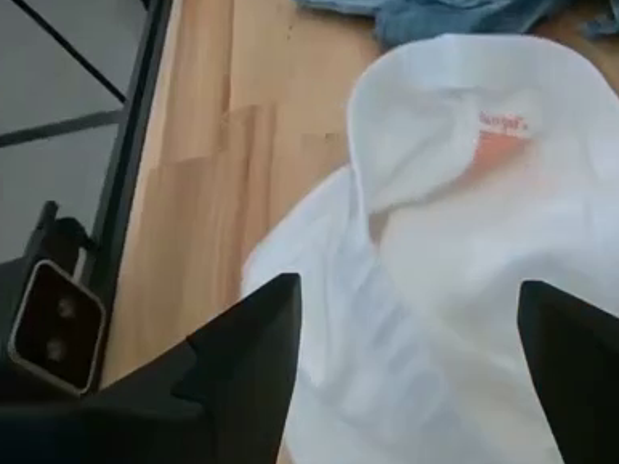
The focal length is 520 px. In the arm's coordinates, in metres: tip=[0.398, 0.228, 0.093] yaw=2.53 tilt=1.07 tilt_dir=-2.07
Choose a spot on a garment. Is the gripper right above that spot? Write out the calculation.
Garment: at (493, 240)
Spot straight below the gripper: (435, 388)
Gap right in the picture ≈ 0.024 m
Gap up in the picture ≈ 0.049 m
Picture right, in the arm's axes = (cos(yaw), sin(yaw)) = (cos(2.53), sin(2.53)) = (-0.819, 0.574)
Picture up, in the arm's axes = (-sin(yaw), cos(yaw)) = (-0.574, -0.819)
Move = gap right × picture right + gap up × picture up = 0.024 × (-0.819, 0.574) + 0.049 × (-0.574, -0.819) = (-0.048, -0.026) m
Goal = tip + move = (0.398, 0.228) + (-0.048, -0.026) = (0.350, 0.202) m
Length of the move = √((-0.048)² + (-0.026)²) = 0.055 m
Lined up (within 0.02 m)? 0.055 ≥ 0.02, so no
